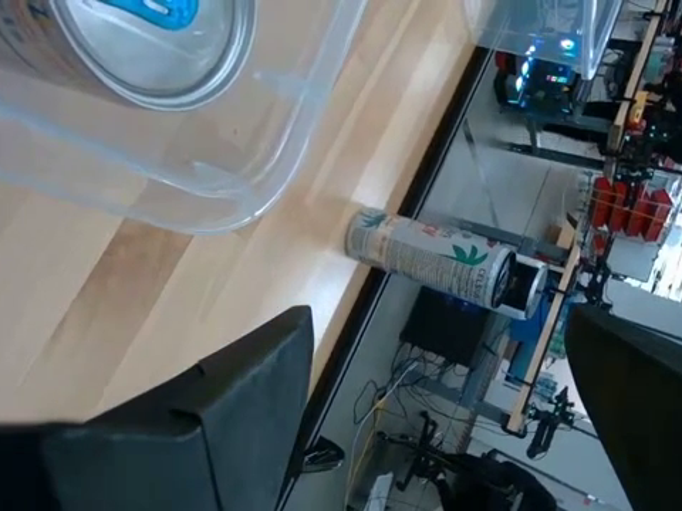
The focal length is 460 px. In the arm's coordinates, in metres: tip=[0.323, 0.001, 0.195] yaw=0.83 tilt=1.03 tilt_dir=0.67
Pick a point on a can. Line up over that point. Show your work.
Can: pixel (451, 260)
Going straight down, the gripper lands at: (19, 177)
Gap right in the image ≈ 0.250 m
Gap up in the image ≈ -0.133 m
Image right, in the arm's axes = (cos(yaw), sin(yaw)) = (cos(0.83), sin(0.83)) = (0.675, 0.738)
Image up, in the arm's axes = (-sin(yaw), cos(yaw)) = (-0.738, 0.675)
Move = gap right × image right + gap up × image up = 0.250 × (0.675, 0.738) + (-0.133) × (-0.738, 0.675) = (0.267, 0.095) m
Target = tip + move = (0.323, 0.001) + (0.267, 0.095) = (0.590, 0.096) m
Distance to move = √(0.267² + 0.095²) = 0.283 m
Lined up to begin with (within 0.02 m)? 0.283 ≥ 0.02, so no
